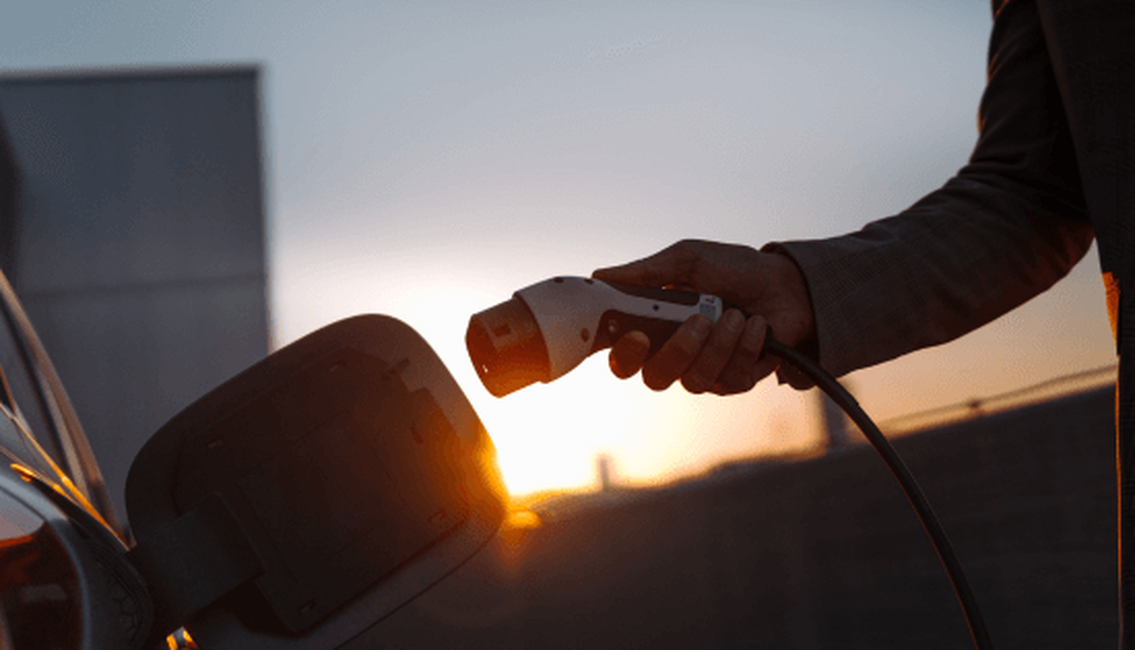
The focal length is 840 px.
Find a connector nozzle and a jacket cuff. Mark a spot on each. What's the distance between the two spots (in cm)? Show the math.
Connector nozzle: pixel (508, 347), depth ≈ 64.9 cm
Jacket cuff: pixel (818, 310), depth ≈ 77.8 cm
Offset across the image ≈ 27.8 cm
Depth offset = 77.8 - 64.9 = 12.9 cm
Straight-line distance = √(offset across the image² + depth offset²) = √(27.8² + 12.9²) = 30.6 cm
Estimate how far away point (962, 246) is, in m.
0.78
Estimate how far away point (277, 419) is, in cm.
53.3
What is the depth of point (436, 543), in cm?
55.9
